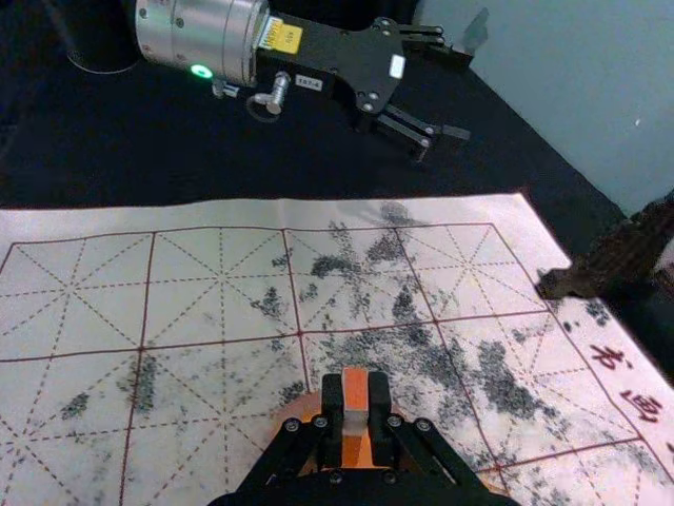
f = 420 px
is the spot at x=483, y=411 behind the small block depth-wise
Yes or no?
yes

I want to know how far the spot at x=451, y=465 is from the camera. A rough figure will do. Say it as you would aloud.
thirteen centimetres

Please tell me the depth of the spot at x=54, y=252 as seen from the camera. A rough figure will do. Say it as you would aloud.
thirty centimetres

